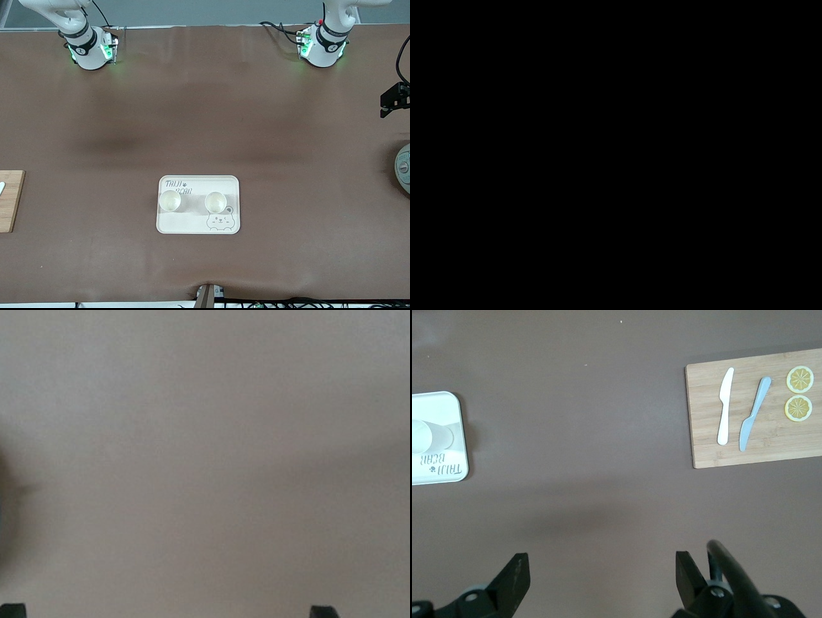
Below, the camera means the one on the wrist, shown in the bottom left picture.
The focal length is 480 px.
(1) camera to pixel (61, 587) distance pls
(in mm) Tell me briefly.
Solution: Close to 640 mm.
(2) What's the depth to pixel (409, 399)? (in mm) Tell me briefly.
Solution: It's about 597 mm away.
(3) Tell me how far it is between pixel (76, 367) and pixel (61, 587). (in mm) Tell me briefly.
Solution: roughly 291 mm
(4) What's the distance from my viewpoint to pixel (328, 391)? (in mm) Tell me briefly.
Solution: 596 mm from the camera.
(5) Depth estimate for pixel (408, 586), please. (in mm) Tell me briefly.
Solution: It's roughly 635 mm from the lens.
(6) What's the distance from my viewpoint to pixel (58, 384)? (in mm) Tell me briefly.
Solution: 597 mm from the camera.
